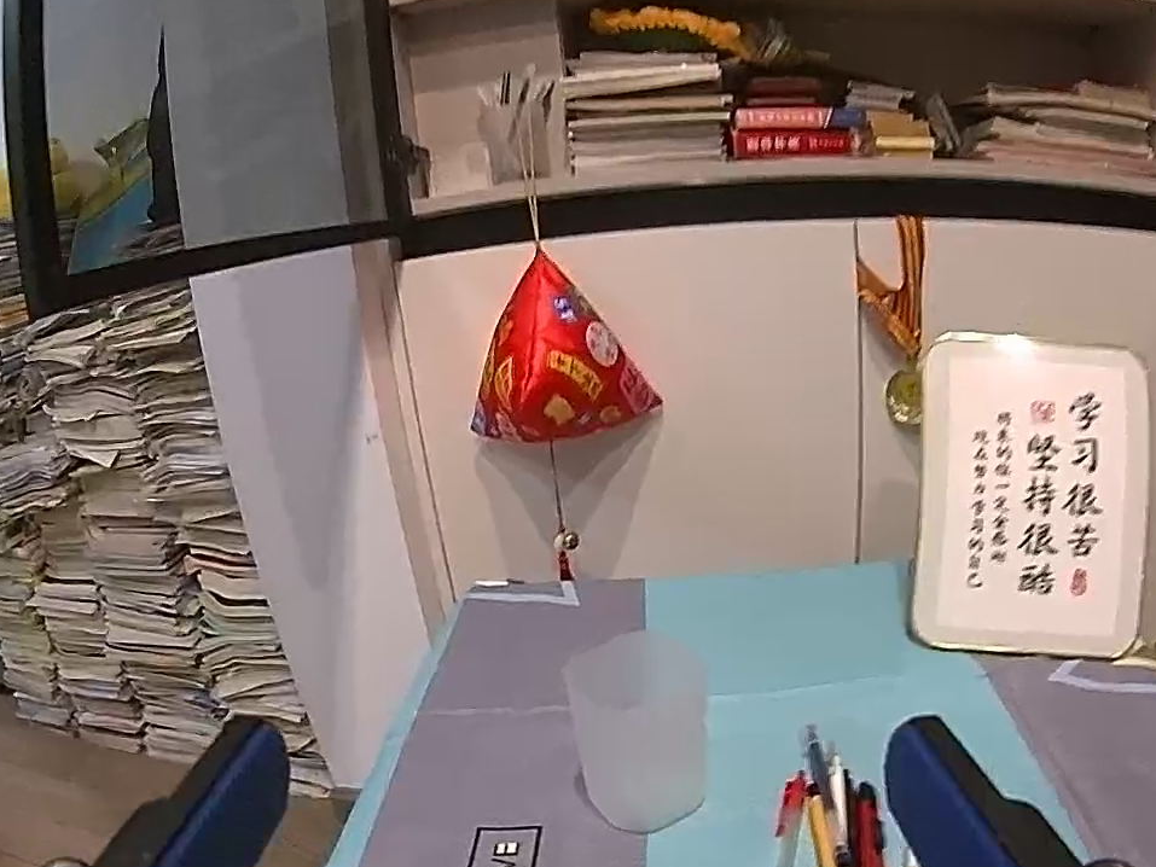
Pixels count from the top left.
### If the red pyramid ornament @ 563,367 were pushed straight away from the framed calligraphy sign @ 1028,494, which way would it move from the camera's view, right or left?
left

### If a depth image from this camera shows near things brighter, would the red pyramid ornament @ 563,367 appear brighter than the frosted plastic cup @ 638,732?
no

### Would a line sliding down from the top of the photo reach the red pyramid ornament @ 563,367 before the frosted plastic cup @ 638,732?
yes

### A person stands opposite the camera, facing it. Is 'reach right from the framed calligraphy sign @ 1028,494' the right advice for getting the red pyramid ornament @ 563,367?
yes

### For a product photo, which of the frosted plastic cup @ 638,732 or the framed calligraphy sign @ 1028,494 would fit in the smaller light tent?
the frosted plastic cup

### With equal real widths, which would appear narrower in the image: the red pyramid ornament @ 563,367 or the frosted plastic cup @ 638,732?
the red pyramid ornament

